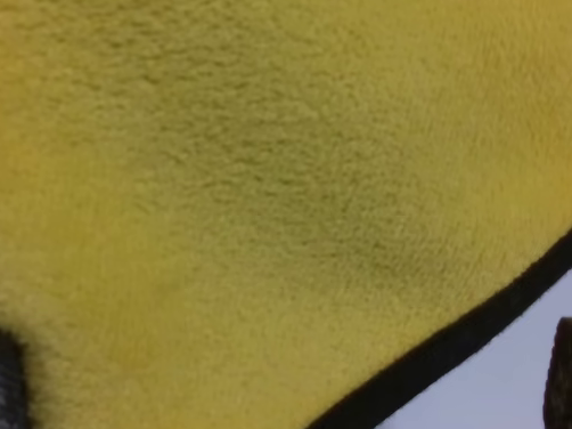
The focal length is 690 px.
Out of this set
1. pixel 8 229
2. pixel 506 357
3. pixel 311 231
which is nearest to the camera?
pixel 8 229

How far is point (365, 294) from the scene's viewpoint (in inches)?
5.90

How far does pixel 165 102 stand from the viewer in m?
0.12

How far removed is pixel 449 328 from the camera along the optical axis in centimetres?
16.0

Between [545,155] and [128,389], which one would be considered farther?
[545,155]

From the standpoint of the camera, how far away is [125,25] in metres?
0.12

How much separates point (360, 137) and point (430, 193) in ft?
0.07

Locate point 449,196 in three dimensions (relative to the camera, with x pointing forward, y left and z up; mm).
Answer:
(154, -36, 4)

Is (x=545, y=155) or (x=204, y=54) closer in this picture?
(x=204, y=54)

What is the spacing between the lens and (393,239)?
0.487 feet

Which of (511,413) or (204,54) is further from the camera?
(511,413)

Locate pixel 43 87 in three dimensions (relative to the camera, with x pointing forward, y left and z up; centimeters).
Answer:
(11.4, 4.0, 2.1)

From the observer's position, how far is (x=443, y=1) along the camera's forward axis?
0.15 m

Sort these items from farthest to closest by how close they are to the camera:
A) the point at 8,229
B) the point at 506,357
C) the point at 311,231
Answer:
the point at 506,357
the point at 311,231
the point at 8,229

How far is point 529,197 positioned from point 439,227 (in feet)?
0.10

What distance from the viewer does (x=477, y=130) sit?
0.512 ft

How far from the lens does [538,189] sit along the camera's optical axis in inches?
6.65

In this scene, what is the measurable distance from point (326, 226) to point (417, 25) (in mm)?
45

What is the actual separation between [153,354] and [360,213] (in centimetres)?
5.0

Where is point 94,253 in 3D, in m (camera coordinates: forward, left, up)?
(0.123, 0.034, -0.007)

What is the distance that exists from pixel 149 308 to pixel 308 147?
0.04 metres

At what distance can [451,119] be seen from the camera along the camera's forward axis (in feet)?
0.50

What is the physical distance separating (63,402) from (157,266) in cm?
2.9
